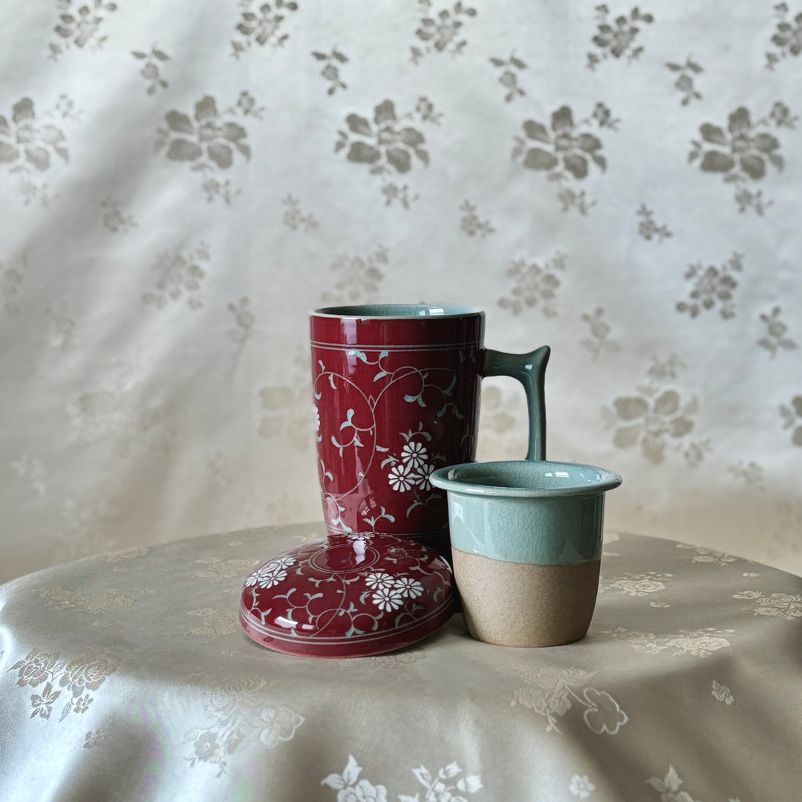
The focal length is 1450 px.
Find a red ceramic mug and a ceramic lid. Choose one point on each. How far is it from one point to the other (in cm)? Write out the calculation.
Red ceramic mug: at (404, 412), depth ≈ 68.9 cm
Ceramic lid: at (347, 595), depth ≈ 62.3 cm
Gap across the image ≈ 8.2 cm
Depth gap = 68.9 - 62.3 = 6.6 cm
Straight-line distance = sqrt(gap across the image^2 + depth gap^2) = sqrt(8.2^2 + 6.6^2) = 10.5 cm
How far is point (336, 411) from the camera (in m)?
0.704
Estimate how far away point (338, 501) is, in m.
0.718
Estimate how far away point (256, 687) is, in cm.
58.4
